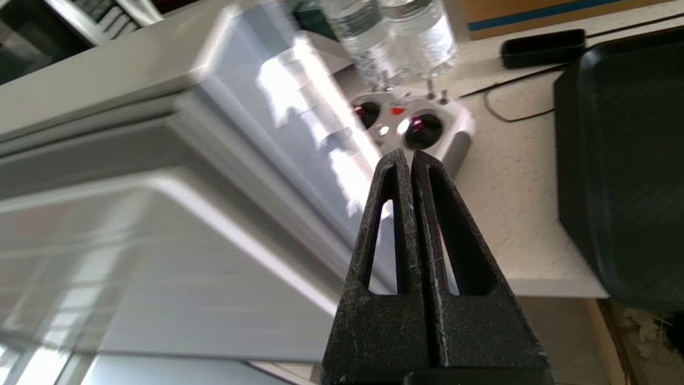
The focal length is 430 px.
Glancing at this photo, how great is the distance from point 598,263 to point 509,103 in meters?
0.236

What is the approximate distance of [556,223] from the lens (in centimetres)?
39.9

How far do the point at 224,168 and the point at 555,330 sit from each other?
116.7 cm

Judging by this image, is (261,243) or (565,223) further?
(565,223)

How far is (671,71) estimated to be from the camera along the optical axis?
0.414 metres

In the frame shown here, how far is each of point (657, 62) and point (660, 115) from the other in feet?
0.248

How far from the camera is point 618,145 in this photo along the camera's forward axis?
39.9 centimetres

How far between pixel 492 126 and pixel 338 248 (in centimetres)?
31.6

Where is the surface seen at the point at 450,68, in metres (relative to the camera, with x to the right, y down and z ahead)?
(0.157, -0.178, 0.602)

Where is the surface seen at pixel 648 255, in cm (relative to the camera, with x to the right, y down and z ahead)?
(25.3, 5.3, 33.7)

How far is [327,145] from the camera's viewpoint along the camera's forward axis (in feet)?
0.805

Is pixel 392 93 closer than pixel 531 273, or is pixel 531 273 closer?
pixel 531 273

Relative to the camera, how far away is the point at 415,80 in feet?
2.027

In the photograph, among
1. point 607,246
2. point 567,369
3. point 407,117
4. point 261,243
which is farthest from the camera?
point 567,369

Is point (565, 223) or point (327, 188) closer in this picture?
point (327, 188)

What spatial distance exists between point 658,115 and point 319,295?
0.371 m

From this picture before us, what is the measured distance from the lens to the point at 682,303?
312 millimetres

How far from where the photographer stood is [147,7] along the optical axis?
41.44 inches

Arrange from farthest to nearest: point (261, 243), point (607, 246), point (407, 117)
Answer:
point (407, 117), point (607, 246), point (261, 243)

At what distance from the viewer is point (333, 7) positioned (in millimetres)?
547

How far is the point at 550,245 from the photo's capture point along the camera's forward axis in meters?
0.390

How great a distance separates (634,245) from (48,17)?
1.012 meters

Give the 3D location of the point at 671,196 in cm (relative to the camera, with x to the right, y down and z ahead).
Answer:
(28.8, 0.4, 35.3)
